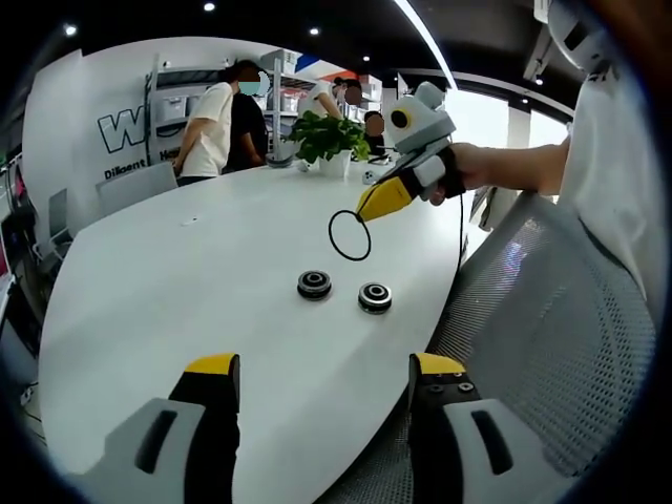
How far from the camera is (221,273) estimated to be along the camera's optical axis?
0.317m

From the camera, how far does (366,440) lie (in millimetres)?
134

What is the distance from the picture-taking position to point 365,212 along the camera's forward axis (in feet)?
0.613

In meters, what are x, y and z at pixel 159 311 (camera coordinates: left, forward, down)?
(0.242, 0.232, 0.075)

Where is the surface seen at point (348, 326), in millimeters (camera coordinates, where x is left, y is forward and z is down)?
(-17, 246, 79)

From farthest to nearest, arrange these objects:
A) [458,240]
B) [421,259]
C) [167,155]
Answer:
[167,155], [458,240], [421,259]

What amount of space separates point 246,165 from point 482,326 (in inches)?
60.99

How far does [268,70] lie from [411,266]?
273.7 cm

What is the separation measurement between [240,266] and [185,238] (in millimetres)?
205

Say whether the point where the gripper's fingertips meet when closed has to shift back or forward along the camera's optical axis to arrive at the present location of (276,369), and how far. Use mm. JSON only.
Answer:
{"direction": "forward", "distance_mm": 77}

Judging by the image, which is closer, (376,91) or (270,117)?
(270,117)

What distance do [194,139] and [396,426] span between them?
1297 mm

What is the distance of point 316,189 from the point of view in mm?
742

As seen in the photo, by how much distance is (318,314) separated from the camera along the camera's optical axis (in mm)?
259

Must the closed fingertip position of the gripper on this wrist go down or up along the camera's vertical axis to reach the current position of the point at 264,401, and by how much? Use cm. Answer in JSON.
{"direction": "down", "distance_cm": 7.0}

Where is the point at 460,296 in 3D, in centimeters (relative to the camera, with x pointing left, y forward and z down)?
(-20.1, 30.6, 6.2)

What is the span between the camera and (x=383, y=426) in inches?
5.81

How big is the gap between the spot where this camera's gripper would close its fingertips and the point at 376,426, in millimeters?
95

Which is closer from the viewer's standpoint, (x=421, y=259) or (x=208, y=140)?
(x=421, y=259)

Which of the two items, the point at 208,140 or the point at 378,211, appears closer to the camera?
the point at 378,211

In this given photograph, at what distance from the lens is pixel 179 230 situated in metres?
0.452

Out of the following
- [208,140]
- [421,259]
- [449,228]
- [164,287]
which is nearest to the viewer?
[164,287]

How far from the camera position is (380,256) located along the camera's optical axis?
0.378m

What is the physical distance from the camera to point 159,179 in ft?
2.723

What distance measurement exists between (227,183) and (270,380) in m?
0.915

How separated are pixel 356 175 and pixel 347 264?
29.97 inches

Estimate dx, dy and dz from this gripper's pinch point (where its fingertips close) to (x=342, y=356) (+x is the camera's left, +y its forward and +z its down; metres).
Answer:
(-0.006, 0.095, 0.043)
